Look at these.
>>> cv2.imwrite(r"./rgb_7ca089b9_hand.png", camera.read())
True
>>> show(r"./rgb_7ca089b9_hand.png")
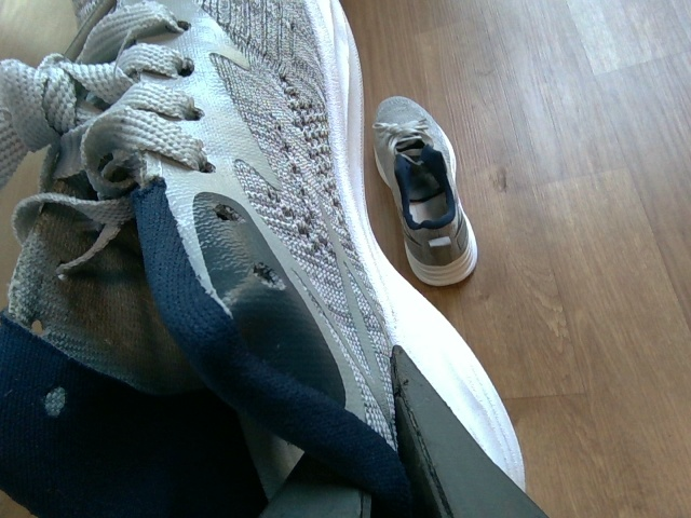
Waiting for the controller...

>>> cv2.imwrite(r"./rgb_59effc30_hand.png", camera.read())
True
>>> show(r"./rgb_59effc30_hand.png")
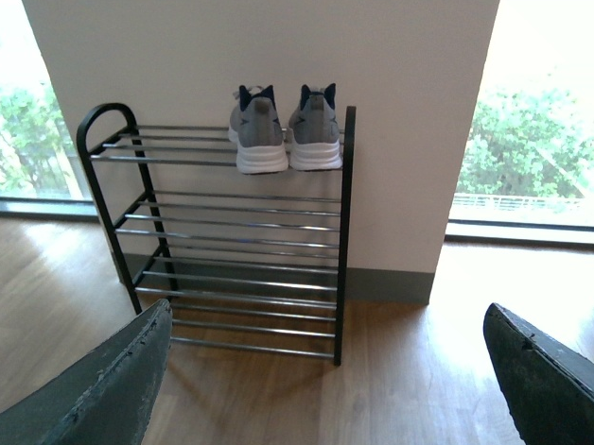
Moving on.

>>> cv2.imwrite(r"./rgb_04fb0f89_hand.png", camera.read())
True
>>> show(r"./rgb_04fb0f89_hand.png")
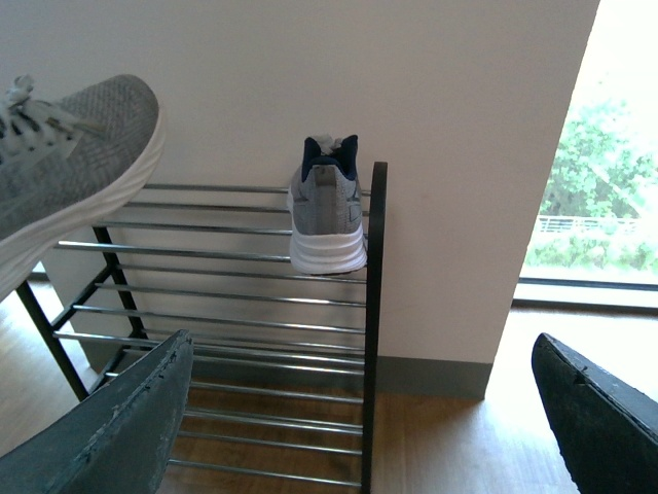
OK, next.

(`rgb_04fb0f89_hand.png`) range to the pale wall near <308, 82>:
55 cm
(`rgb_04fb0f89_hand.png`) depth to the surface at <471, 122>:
56 cm
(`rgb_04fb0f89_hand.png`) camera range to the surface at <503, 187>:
61 cm
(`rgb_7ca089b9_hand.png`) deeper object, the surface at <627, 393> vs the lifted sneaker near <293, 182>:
The surface at <627, 393>
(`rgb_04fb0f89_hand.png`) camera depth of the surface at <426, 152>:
59 cm
